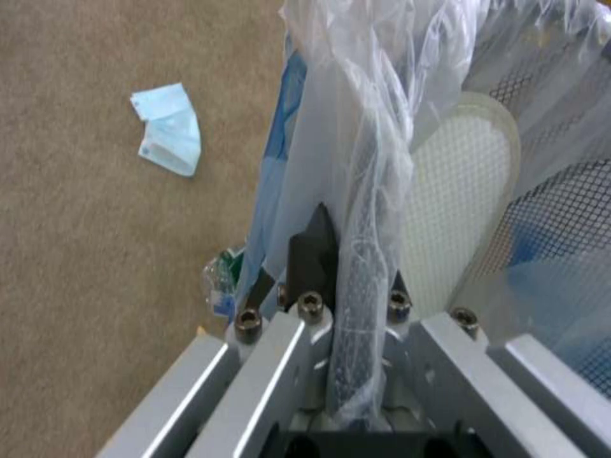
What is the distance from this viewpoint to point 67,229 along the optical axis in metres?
0.368

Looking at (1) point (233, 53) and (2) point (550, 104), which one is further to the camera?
(1) point (233, 53)

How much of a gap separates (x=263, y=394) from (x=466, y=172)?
0.144m

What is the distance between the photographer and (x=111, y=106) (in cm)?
43.2

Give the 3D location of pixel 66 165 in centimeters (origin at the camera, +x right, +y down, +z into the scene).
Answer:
(-29.7, -6.2, 38.5)

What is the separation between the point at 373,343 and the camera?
0.304ft

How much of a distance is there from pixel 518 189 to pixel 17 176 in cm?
49.0

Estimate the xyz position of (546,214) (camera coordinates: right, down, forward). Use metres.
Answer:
(0.142, -0.008, 0.182)

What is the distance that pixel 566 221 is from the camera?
0.178 meters

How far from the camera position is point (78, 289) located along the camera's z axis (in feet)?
1.179

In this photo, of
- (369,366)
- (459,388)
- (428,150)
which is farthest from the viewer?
(428,150)

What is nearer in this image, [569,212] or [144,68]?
[569,212]

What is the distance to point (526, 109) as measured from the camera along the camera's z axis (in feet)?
0.534

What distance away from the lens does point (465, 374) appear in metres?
0.070

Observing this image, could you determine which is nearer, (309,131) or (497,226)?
(309,131)

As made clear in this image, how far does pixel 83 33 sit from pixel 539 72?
53.7 centimetres

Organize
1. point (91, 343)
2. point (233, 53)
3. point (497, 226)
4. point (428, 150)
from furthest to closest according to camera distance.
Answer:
point (233, 53)
point (91, 343)
point (497, 226)
point (428, 150)

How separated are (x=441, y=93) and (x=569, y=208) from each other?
10.6 cm

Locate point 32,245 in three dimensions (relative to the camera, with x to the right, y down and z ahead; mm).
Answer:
(-307, 12, 347)

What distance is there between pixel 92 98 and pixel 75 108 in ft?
0.078

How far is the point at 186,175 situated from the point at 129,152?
0.078m

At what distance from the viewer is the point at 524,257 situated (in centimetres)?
19.3

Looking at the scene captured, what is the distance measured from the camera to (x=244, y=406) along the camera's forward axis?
0.065m
